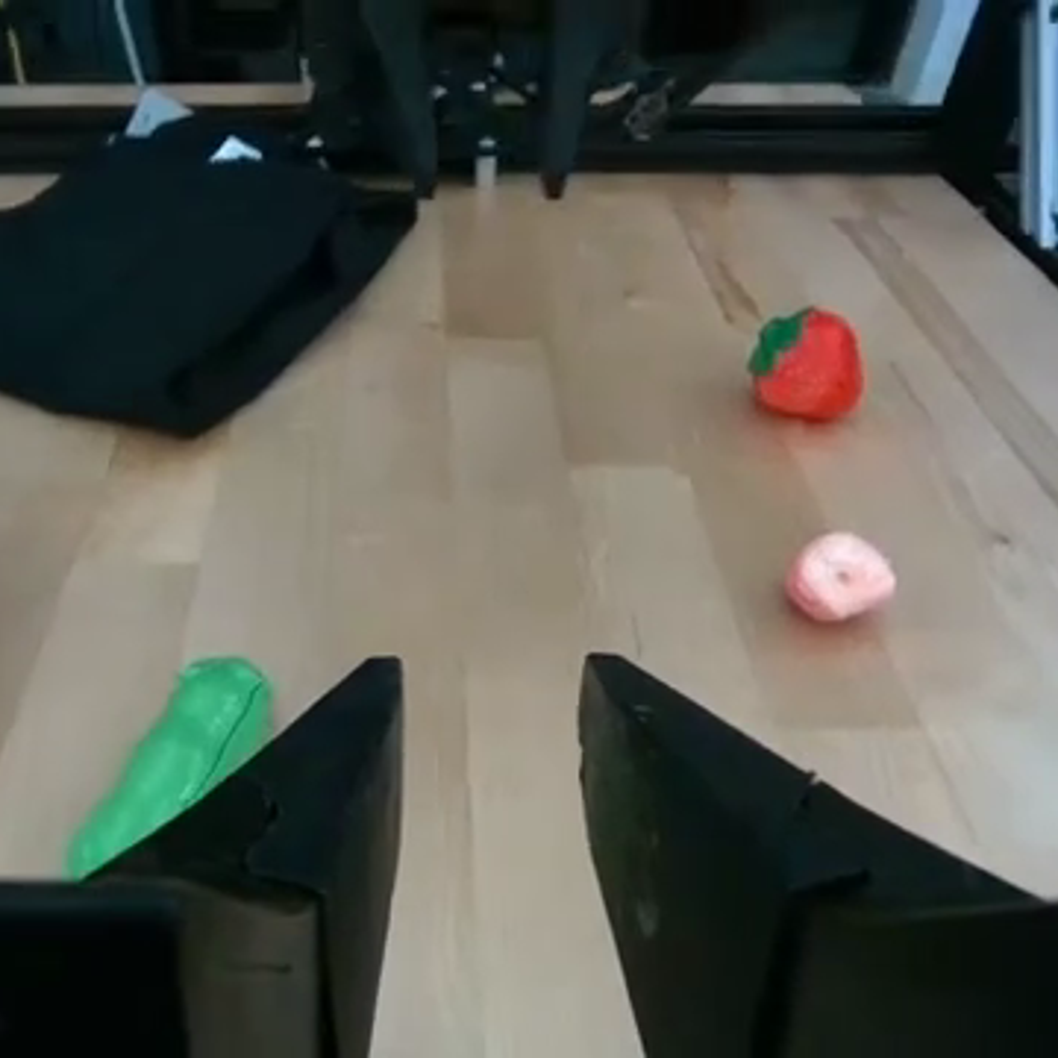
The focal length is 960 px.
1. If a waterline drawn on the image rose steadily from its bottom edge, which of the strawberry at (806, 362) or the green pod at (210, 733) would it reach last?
The strawberry.
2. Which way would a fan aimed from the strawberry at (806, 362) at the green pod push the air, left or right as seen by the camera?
Left.
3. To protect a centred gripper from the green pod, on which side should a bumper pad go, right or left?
Left.
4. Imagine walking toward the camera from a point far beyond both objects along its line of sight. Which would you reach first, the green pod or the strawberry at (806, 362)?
The strawberry.
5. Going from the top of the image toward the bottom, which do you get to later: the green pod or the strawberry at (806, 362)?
The green pod.
